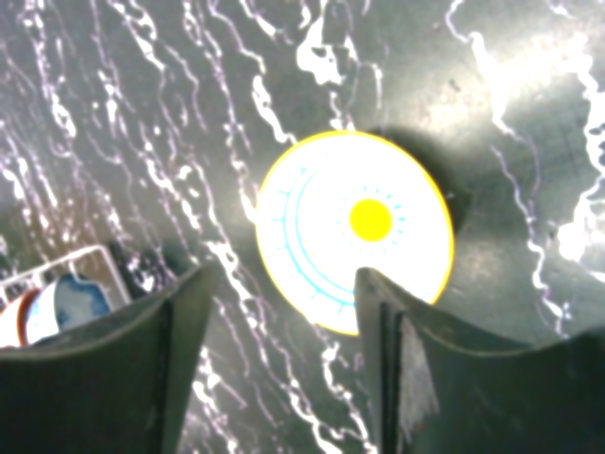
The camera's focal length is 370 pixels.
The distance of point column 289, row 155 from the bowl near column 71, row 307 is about 340 mm.
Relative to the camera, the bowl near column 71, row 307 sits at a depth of 409 mm.
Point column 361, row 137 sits 194 mm from the camera.
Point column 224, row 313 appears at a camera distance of 366 mm.
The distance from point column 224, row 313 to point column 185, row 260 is 66 mm.
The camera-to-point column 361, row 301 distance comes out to 140 mm.
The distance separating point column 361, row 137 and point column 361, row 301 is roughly 93 mm.
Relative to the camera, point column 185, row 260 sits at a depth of 373 mm.
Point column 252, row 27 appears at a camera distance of 269 mm.
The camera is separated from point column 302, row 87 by 263 mm.
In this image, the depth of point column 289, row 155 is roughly 218 mm.
